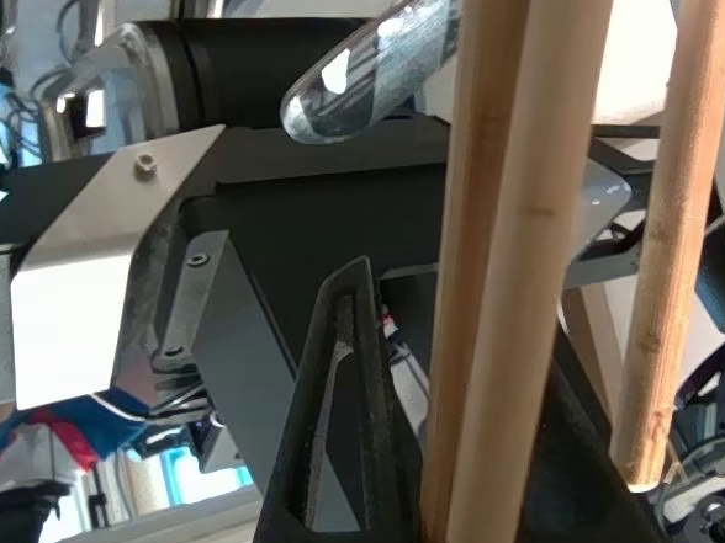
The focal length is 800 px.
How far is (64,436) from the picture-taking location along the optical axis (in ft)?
4.796

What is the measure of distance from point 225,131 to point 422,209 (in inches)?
4.15

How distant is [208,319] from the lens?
1.360 ft

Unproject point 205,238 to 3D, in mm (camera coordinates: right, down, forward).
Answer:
(-73, -15, 365)

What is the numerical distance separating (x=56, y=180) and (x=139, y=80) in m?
0.101

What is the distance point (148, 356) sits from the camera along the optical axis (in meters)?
0.458

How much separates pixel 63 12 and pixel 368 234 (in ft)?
2.823

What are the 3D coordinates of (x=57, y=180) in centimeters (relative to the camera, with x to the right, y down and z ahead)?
(-13.5, -4.0, 34.8)

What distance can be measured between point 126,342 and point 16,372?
2.15 inches

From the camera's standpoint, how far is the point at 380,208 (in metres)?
0.401

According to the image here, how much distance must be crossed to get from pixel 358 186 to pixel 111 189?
4.71 inches

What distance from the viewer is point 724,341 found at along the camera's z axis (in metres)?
0.591

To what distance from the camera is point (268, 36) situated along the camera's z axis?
1.514ft

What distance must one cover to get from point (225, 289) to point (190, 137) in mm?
75

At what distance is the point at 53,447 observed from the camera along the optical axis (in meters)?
1.457

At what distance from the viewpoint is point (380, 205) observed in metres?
0.402

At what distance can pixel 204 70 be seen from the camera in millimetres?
431

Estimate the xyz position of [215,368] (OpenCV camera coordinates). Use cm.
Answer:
(-7.9, 5.2, 41.9)
